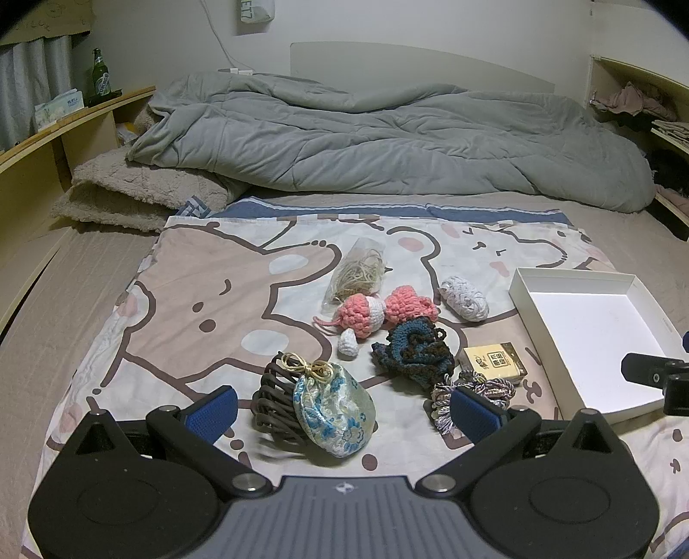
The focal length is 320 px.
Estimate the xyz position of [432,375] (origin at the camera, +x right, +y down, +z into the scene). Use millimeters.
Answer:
(95, 68, 329)

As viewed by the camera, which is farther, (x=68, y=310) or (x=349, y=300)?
(x=68, y=310)

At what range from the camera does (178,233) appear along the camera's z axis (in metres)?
0.54

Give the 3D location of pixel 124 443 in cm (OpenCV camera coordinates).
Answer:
(-5.9, 3.5, 6.6)

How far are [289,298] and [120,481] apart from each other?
1.386ft

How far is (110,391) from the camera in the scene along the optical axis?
31.9 centimetres

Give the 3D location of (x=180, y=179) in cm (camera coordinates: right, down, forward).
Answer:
(-37.2, -30.2, 61.8)

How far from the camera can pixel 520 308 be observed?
1.438ft

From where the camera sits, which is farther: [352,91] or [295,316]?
[352,91]

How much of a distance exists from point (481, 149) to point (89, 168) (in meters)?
1.02

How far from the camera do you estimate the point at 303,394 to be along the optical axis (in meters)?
0.29

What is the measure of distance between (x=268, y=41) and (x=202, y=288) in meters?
1.05

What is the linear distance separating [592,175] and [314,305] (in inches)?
41.54

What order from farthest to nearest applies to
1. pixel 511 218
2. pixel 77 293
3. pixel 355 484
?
pixel 511 218, pixel 77 293, pixel 355 484

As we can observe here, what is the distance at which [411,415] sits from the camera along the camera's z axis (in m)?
0.33

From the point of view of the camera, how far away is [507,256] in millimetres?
550

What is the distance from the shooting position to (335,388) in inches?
12.12

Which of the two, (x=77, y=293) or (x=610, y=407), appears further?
(x=77, y=293)

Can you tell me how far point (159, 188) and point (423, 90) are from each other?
36.36 inches

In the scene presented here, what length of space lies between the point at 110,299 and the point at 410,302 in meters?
0.51

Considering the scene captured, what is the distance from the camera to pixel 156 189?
0.59 m

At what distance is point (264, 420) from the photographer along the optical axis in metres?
0.29

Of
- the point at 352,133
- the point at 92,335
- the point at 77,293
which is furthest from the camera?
the point at 352,133
